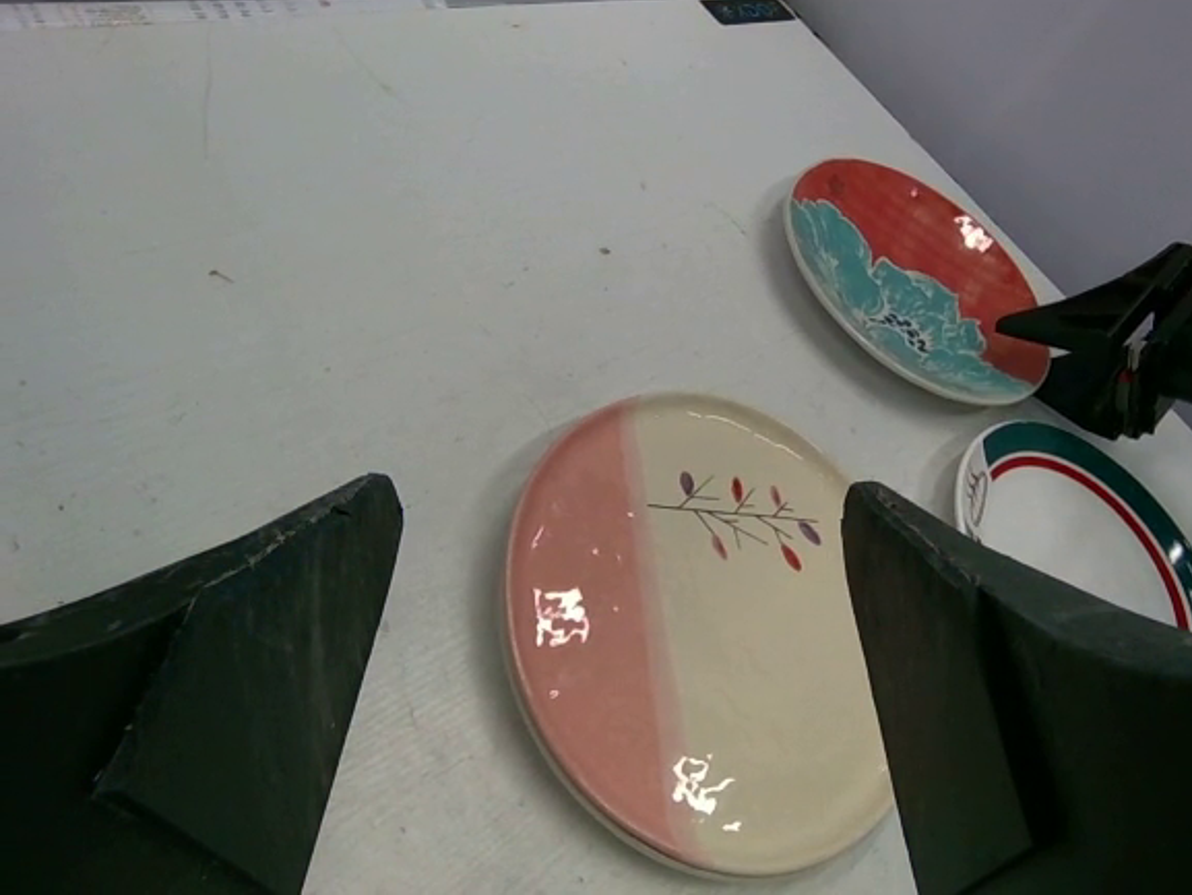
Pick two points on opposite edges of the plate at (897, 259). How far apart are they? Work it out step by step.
Physical size ≈ 21.2 cm
Edge pixels: (809, 173), (1029, 393)
Apparent size = √((1029 − 809)² + (393 − 173)²) = 311 px
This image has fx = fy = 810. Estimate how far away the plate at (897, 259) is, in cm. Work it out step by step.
Depth = focal length × physical size ÷ apparent size = 810 × 21.2 ÷ 311 = 55.2 cm
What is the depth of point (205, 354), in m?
0.343
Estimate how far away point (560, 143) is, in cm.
51.6
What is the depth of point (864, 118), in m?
0.704
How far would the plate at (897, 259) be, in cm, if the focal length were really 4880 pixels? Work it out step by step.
Depth = focal length × physical size ÷ apparent size = 4880 × 21.2 ÷ 311 = 332.7 cm
